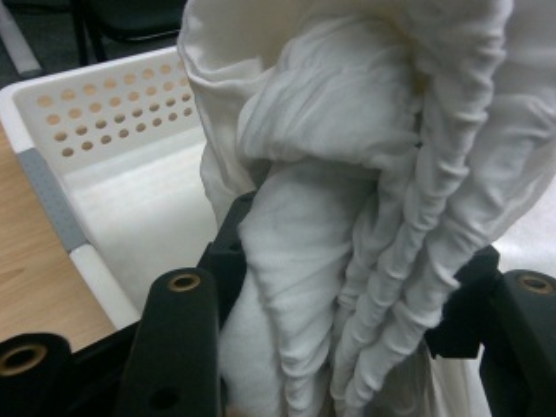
Of the white perforated plastic basket located at <108, 131> and the spot at <492, 186>, which lies nearer to the camera?
the spot at <492, 186>

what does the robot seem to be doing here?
it seems to be gripping and lifting a bunched-up white fabric item next to a basket, maybe handling laundry.

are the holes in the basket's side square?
no, the holes in the basket's side are round.

Tell me the distance between the camera and the spot at <49, 249>.
10.9 in

The spot at <324, 79> is how far from the camera?
2.8 in

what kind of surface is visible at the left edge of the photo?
a light wood-look tabletop

